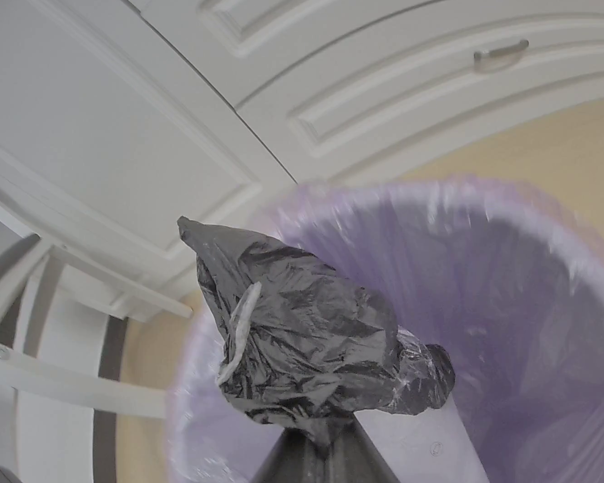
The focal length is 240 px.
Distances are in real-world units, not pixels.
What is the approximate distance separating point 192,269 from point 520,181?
708 mm

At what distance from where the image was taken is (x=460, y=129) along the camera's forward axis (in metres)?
0.357

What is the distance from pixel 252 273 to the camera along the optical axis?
7.8cm

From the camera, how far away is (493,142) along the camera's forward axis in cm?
35.3

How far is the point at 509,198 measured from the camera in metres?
0.072

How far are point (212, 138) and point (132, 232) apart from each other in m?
0.281

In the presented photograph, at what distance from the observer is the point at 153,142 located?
32.7 centimetres

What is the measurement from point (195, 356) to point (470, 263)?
6.57 inches

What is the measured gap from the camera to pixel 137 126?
0.991ft

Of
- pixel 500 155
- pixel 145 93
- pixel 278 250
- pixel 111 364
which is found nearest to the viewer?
pixel 278 250

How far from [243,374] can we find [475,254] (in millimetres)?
111

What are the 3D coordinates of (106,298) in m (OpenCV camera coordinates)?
(-0.615, 0.150, 0.604)

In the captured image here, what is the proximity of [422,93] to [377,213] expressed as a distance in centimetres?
32.1

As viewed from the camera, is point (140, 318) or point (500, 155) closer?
point (500, 155)

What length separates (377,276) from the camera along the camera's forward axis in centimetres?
13.9

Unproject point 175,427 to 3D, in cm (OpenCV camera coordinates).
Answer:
(-8.0, 10.8, 10.6)

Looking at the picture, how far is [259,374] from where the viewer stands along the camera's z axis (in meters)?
0.067

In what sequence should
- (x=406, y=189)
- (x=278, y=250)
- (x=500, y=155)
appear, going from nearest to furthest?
(x=278, y=250), (x=406, y=189), (x=500, y=155)

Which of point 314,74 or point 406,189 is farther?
point 314,74

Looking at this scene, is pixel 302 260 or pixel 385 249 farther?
pixel 385 249

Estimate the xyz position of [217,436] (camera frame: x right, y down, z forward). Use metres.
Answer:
(-0.055, 0.116, 0.110)

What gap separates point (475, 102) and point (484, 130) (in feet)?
0.237

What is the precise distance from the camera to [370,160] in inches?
15.91
